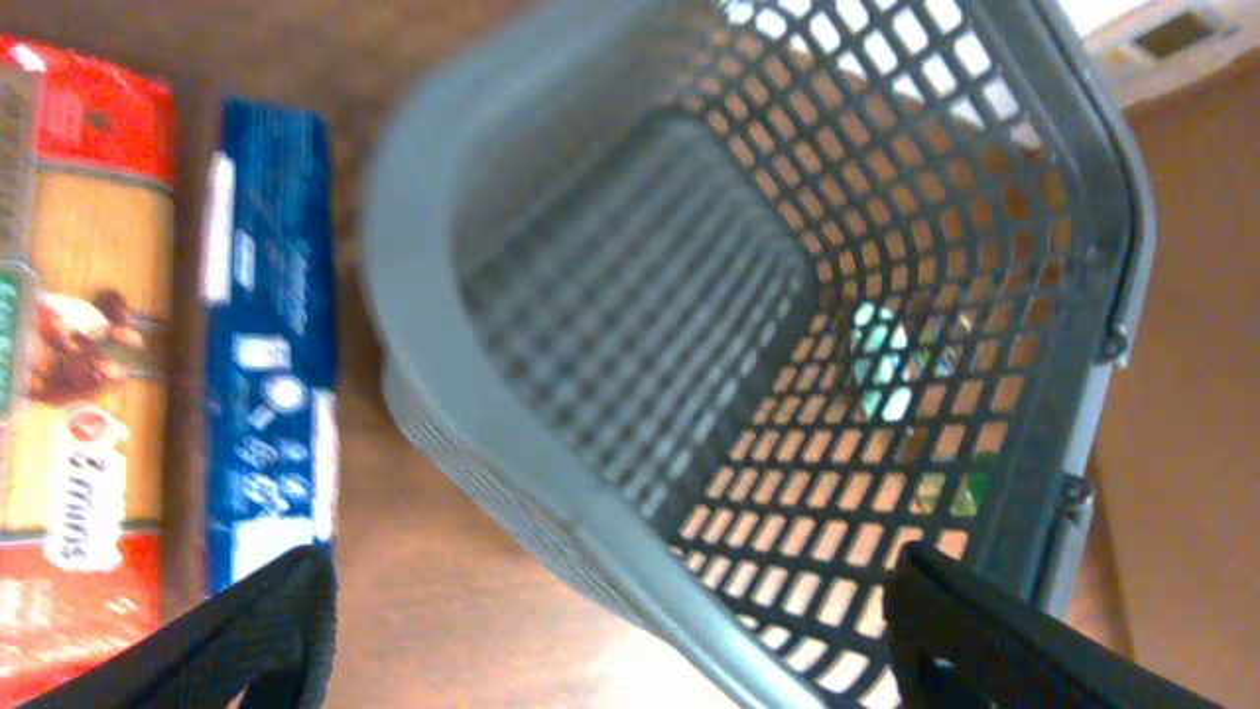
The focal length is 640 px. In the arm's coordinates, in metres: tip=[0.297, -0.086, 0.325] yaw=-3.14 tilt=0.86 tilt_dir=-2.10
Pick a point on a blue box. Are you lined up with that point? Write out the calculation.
Blue box: pixel (272, 355)
Spot straight below the gripper: (342, 534)
Error right in the picture ~ -0.047 m
Error up in the picture ~ 0.087 m
Picture right, in the arm's axes = (cos(yaw), sin(yaw)) = (cos(-3.14), sin(-3.14)) = (-1.000, -0.002)
Picture up, in the arm's axes = (-sin(yaw), cos(yaw)) = (0.002, -1.000)
Move = error right * picture right + error up * picture up = -0.047 * (-1.000, -0.002) + 0.087 * (0.002, -1.000) = (0.047, -0.087) m
Target = tip + move = (0.297, -0.086) + (0.047, -0.087) = (0.344, -0.173) m
Length of the move = sqrt(0.047**2 + (-0.087)**2) = 0.099 m
Lined up (within 0.02 m)? 0.099 >= 0.02, so no
